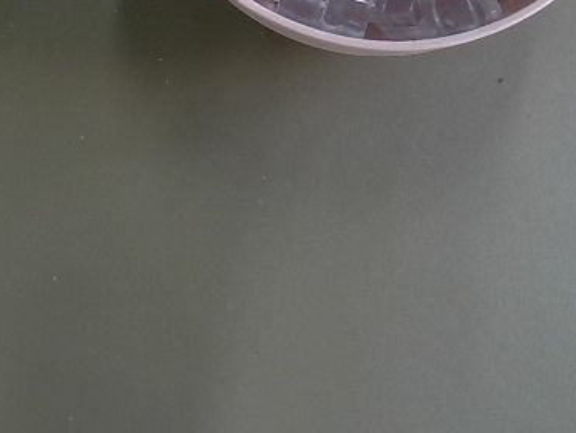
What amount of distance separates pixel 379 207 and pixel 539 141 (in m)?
0.086

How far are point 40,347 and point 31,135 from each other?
100 mm

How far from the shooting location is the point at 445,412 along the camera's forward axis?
0.344 meters

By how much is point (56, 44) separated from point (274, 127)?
0.114 metres

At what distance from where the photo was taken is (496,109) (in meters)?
0.350

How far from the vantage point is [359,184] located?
346 millimetres

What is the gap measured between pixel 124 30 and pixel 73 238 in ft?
0.342

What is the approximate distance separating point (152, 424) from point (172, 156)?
12.5 cm

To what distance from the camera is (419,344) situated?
0.345 m

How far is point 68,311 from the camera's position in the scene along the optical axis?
0.338 meters

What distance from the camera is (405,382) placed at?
344 mm

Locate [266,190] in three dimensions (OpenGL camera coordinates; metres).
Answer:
(-0.010, 0.012, -0.344)

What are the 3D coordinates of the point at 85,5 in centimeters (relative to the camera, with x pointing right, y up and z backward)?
(-10.0, 10.4, -34.3)

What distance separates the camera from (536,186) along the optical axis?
350mm

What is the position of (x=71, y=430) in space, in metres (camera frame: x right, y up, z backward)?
(-0.100, -0.098, -0.337)

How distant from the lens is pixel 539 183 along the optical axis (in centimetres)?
35.0

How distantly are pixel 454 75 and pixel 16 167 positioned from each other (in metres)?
0.218

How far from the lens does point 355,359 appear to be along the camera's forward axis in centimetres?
34.3
